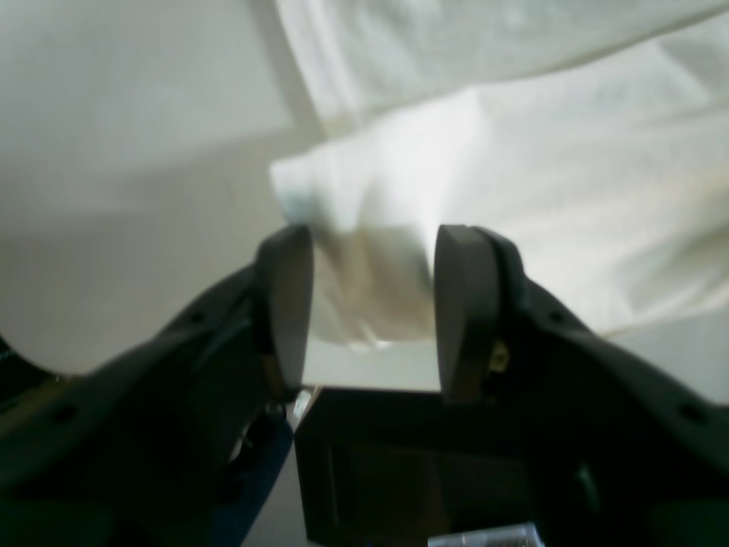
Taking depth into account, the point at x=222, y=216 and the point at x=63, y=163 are 3.9 in apart.
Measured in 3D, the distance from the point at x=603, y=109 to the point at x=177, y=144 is 7.6 in.
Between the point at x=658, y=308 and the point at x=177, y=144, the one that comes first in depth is the point at x=658, y=308.
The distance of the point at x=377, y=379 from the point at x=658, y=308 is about 5.2 in.
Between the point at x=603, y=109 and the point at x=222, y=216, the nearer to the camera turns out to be the point at x=603, y=109.
